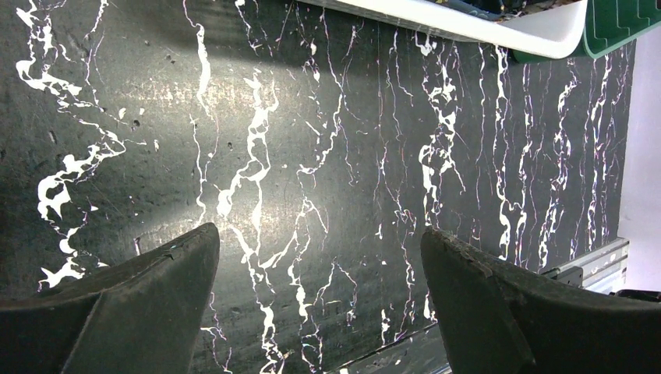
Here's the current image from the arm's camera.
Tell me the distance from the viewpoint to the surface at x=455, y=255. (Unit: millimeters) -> 110 mm.
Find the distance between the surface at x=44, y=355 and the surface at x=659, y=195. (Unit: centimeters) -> 87.4 cm.
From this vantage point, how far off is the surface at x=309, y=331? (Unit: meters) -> 0.316 m.
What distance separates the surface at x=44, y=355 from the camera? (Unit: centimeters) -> 5.8 cm.
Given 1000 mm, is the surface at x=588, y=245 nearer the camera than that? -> Yes.
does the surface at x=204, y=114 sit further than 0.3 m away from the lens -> No.
